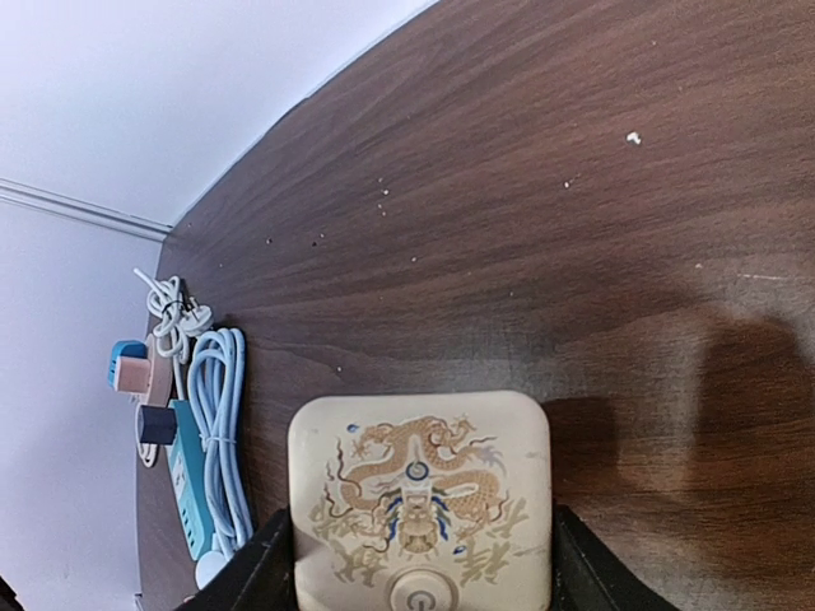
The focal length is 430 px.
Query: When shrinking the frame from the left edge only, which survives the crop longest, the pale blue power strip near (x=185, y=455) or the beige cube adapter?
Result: The beige cube adapter
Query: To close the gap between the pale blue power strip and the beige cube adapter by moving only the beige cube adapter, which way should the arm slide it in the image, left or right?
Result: Left
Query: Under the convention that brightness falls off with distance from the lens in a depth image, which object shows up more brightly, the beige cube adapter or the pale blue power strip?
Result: The beige cube adapter
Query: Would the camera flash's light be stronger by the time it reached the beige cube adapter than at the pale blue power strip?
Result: Yes
